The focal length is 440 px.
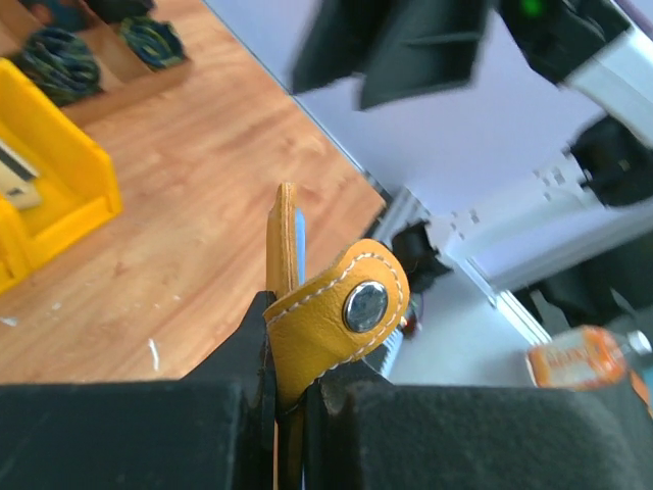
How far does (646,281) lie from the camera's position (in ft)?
7.453

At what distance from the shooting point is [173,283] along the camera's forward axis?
50.4 cm

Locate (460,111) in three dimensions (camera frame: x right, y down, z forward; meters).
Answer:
(0.247, -0.247, 0.836)

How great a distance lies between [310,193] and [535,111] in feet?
1.358

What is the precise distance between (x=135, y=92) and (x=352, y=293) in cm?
59.0

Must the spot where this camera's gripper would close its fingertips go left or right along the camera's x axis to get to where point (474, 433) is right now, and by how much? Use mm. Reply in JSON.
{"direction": "right", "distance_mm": 22}

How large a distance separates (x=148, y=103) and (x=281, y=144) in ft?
0.761

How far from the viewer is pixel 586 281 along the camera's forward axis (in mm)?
2438

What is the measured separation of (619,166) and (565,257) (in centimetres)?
44.5

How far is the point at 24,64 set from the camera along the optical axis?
17.28 inches

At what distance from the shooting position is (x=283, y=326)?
84 millimetres

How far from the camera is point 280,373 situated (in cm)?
8.5

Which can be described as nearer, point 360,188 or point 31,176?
point 31,176

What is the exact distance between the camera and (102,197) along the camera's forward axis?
0.448m

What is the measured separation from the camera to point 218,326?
0.516m

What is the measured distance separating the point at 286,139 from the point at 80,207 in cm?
39.6

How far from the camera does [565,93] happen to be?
2.472 feet

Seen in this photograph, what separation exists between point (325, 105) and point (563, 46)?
0.662 m

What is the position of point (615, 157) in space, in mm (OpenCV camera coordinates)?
(302, -91, 479)

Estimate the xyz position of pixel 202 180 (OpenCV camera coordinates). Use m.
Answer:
(-0.174, -0.090, 0.607)

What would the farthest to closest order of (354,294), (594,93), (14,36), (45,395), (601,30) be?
(14,36)
(594,93)
(601,30)
(354,294)
(45,395)

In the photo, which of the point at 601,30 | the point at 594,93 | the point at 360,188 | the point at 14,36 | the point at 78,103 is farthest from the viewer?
the point at 360,188

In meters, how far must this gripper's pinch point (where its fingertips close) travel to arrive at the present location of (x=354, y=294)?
0.069

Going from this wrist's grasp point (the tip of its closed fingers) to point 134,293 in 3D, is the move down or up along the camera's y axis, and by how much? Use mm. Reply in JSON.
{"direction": "down", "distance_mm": 33}

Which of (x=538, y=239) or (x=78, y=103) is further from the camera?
(x=538, y=239)

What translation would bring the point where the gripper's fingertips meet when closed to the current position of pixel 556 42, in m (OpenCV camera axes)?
(0.167, -0.158, 0.161)

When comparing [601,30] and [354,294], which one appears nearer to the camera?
[354,294]
